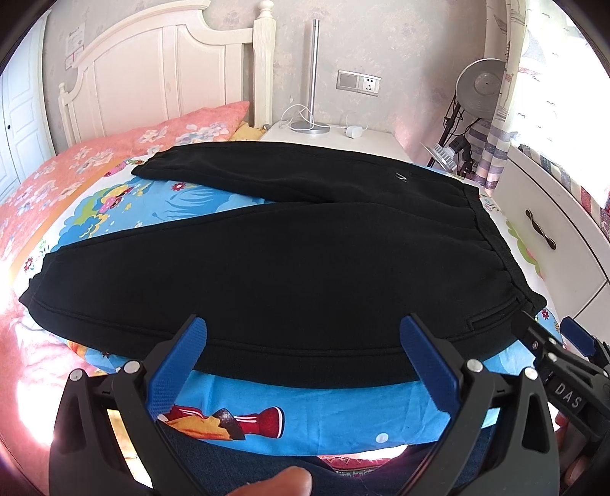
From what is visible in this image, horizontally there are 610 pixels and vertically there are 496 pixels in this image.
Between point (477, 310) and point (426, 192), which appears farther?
point (426, 192)

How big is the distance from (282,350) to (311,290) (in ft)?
0.249

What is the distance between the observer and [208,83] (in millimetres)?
751

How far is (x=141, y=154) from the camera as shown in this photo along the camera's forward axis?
0.605 metres

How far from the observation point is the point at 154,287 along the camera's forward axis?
0.244 metres

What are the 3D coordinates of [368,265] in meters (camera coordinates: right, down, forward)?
(0.079, 0.016, 0.278)

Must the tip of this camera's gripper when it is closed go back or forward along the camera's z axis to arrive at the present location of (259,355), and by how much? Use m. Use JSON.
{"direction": "forward", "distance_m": 0.068}

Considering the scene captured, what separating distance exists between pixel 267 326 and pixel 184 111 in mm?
1081

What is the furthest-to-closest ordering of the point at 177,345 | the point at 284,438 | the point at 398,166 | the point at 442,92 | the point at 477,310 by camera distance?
1. the point at 442,92
2. the point at 398,166
3. the point at 477,310
4. the point at 284,438
5. the point at 177,345

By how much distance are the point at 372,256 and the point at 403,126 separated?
0.872 metres

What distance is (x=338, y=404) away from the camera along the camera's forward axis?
0.178m

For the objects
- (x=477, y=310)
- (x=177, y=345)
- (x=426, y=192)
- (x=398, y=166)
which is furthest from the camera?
(x=398, y=166)

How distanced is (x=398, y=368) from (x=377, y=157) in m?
0.469

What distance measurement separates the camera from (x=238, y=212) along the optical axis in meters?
0.335

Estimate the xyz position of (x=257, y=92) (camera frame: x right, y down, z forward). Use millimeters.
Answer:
(-186, -636, 772)

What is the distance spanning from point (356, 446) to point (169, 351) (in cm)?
18.2

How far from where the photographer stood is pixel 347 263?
280 millimetres

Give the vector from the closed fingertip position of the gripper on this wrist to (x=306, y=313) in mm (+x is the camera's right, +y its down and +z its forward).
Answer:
(3, 27, 104)

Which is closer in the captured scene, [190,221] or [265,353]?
[265,353]

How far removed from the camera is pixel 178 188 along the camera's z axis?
1.350 feet

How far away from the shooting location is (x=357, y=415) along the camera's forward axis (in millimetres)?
170

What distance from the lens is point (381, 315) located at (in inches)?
9.21

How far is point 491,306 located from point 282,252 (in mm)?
293

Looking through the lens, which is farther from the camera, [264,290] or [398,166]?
[398,166]

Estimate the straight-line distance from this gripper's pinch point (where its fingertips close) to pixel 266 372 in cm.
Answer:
9.9

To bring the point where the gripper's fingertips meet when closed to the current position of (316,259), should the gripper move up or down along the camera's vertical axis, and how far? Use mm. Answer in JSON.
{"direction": "up", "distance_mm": 26}

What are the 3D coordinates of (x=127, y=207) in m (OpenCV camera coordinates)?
(-0.365, -0.093, 0.382)
